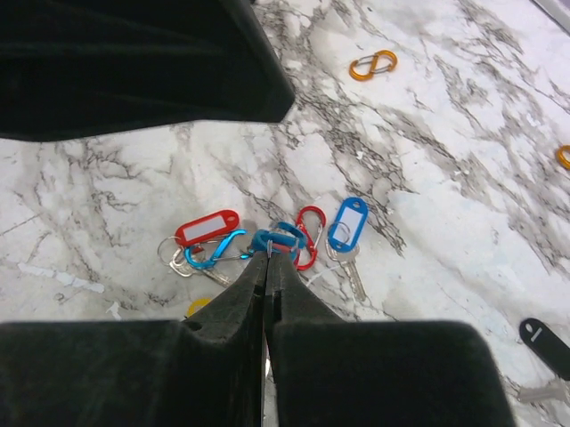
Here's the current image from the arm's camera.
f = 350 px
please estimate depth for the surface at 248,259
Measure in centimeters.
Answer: approx. 25.7 cm
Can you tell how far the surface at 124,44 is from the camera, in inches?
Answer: approx. 2.9 in
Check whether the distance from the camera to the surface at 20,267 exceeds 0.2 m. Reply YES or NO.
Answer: YES
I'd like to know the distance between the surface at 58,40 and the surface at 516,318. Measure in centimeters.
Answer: approx. 30.8 cm
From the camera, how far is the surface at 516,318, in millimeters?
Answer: approx. 258 mm
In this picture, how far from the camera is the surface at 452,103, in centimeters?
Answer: approx. 33.3 cm
